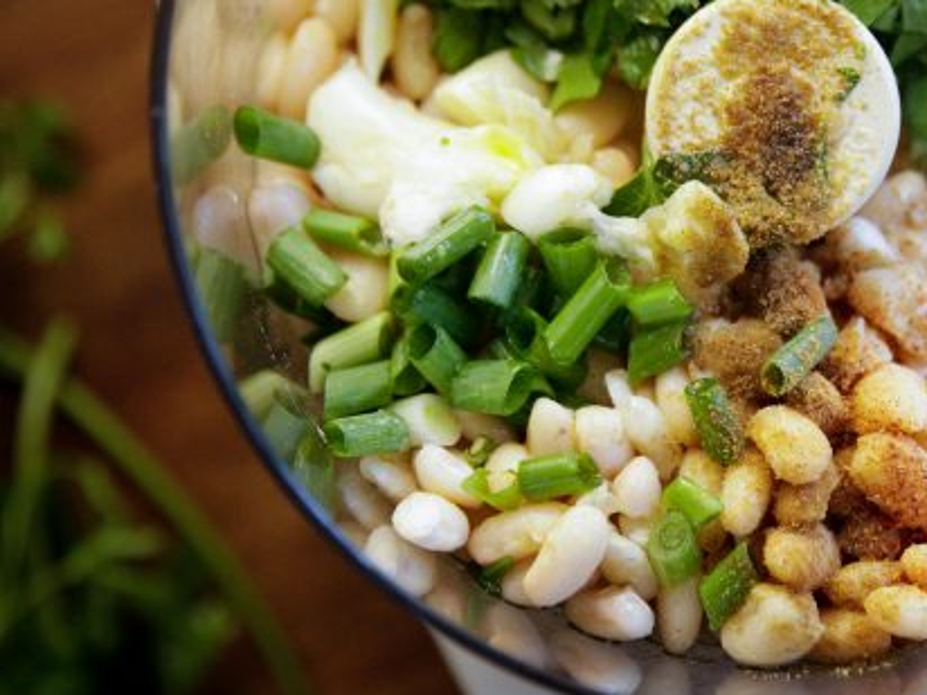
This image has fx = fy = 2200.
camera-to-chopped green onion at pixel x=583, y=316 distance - 326 millimeters
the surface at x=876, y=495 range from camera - 324 millimeters
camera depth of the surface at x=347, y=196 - 342 millimeters
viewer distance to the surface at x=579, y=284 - 330 millimeters
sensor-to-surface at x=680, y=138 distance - 334 millimeters
